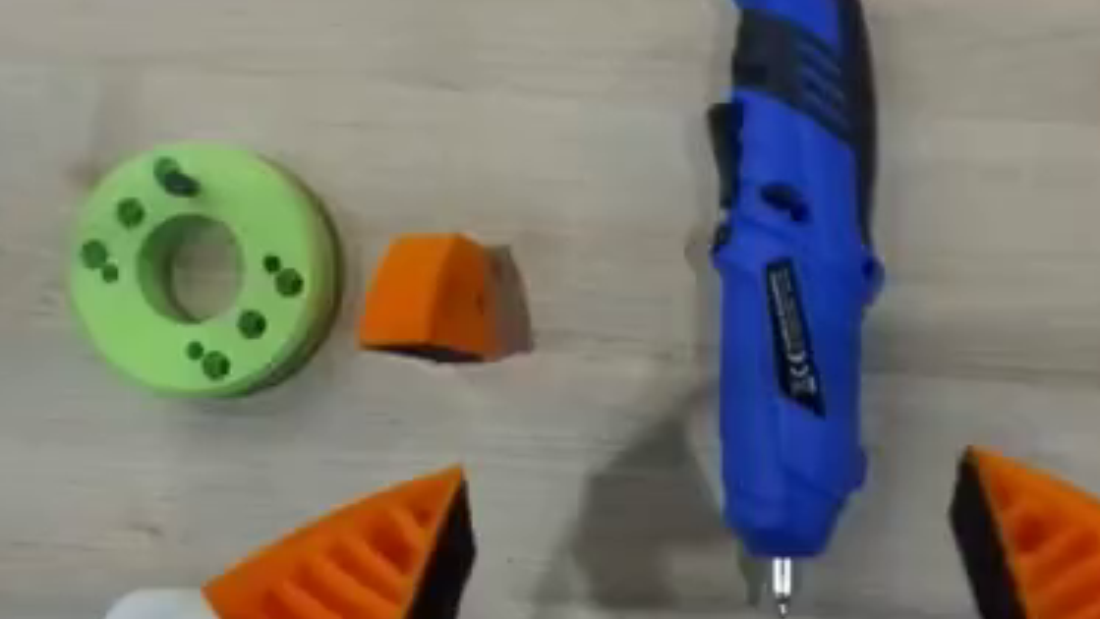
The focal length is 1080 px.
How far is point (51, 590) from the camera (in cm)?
39.5
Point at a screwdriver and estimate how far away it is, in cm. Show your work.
Position in the image: (788, 225)
Endpoints: (718, 278), (880, 274)
Apparent size = √((880 - 718)² + (278 - 274)²) = 162 px
True size ≈ 5.4 cm
Depth = focal length × true size / apparent size = 1080 × 5.4 / 162 = 36.0 cm
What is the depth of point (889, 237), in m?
0.382
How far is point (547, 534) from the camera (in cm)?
38.8
